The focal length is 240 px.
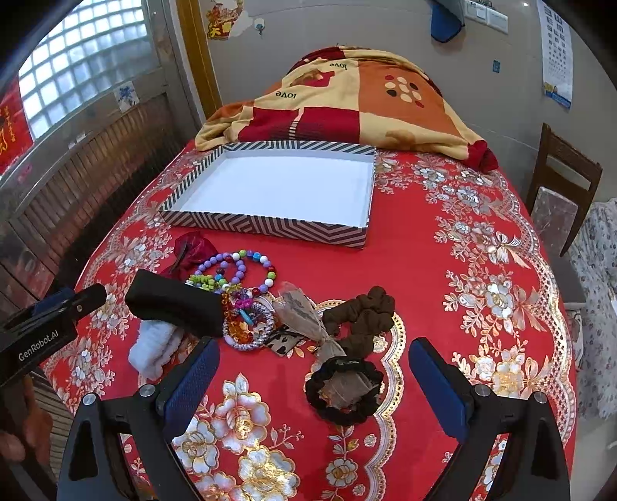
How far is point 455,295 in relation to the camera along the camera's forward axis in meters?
0.241

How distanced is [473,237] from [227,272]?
348 mm

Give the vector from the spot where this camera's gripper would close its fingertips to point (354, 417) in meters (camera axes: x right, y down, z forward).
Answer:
(0.035, 0.084, 0.042)

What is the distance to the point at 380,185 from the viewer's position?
367 mm

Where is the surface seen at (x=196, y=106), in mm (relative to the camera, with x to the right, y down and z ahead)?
(-425, -624, 652)

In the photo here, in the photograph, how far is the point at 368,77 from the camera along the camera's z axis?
1.604 ft

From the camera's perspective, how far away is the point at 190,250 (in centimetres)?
29.3

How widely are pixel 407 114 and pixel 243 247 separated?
0.471m

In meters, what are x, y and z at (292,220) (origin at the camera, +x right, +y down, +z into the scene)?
(-0.022, -0.062, 0.275)

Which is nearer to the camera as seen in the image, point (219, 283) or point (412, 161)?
point (219, 283)

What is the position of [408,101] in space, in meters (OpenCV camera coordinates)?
(0.243, -0.427, 0.440)

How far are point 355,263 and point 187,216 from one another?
254 millimetres

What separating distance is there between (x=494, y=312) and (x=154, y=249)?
1.626 ft

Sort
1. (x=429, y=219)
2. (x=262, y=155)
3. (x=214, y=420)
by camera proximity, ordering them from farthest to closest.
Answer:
(x=262, y=155) > (x=429, y=219) > (x=214, y=420)

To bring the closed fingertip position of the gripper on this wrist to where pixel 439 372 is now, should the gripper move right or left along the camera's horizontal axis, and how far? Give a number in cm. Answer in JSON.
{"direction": "right", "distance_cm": 4.9}

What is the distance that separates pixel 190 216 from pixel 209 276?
0.381 feet

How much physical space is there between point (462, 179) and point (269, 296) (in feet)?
1.385

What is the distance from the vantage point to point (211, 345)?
0.102 meters

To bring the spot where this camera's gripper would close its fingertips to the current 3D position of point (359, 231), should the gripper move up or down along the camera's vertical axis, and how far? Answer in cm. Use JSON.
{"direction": "up", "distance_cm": 8.5}

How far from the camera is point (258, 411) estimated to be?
0.625ft

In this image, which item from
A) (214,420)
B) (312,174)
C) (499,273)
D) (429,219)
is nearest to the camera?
(214,420)

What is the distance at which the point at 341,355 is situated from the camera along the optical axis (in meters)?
0.180

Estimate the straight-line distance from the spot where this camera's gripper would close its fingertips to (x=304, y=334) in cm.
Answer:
7.8

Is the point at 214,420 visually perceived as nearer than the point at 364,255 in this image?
Yes

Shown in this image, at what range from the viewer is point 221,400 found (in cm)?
19.8

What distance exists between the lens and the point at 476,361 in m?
0.193

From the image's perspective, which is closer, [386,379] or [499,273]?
[386,379]
